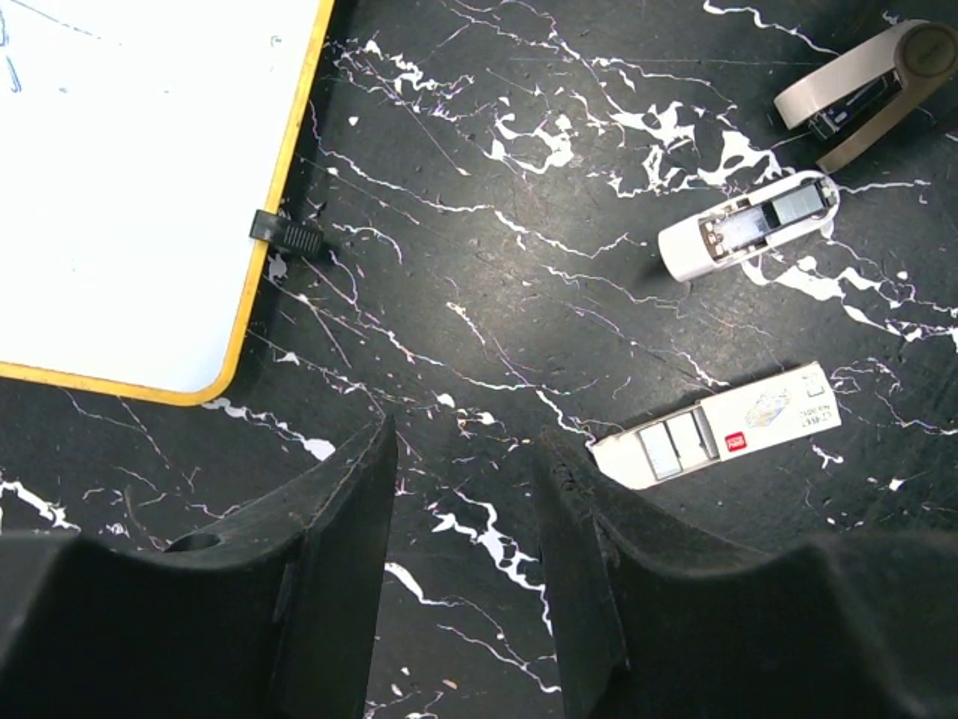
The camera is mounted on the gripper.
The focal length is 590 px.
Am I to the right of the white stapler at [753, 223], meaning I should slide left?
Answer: nope
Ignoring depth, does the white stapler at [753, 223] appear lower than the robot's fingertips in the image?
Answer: nope
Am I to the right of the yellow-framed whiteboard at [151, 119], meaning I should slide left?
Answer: yep
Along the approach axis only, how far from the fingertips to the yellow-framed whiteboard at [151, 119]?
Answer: about 15 cm
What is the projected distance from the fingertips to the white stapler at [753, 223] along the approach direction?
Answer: about 13 cm
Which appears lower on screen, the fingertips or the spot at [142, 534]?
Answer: the spot at [142, 534]
